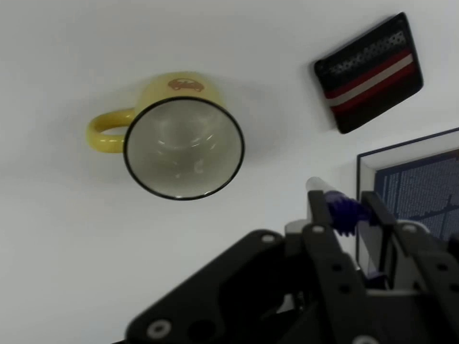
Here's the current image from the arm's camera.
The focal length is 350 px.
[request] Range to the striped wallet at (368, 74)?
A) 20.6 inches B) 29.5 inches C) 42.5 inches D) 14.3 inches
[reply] D)
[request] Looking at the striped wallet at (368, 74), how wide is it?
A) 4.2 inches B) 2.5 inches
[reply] A)
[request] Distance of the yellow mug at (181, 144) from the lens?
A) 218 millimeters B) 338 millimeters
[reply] B)
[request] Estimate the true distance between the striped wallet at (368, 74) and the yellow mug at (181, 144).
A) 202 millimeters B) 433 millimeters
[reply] A)
